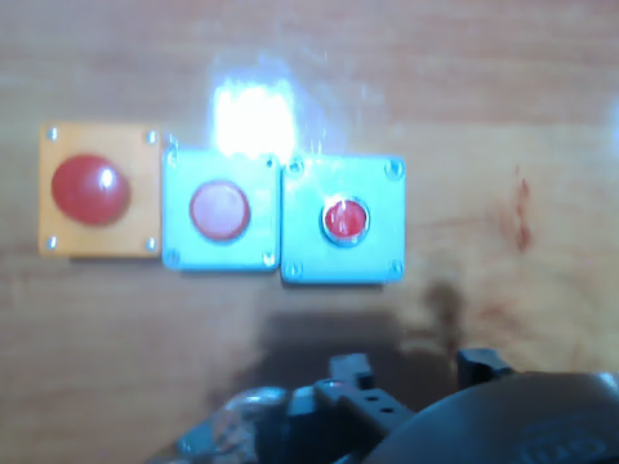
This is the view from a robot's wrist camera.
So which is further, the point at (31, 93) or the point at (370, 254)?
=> the point at (31, 93)
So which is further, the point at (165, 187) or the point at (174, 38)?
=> the point at (174, 38)
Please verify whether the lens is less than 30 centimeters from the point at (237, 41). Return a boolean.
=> false
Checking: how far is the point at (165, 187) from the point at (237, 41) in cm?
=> 13.5 centimeters
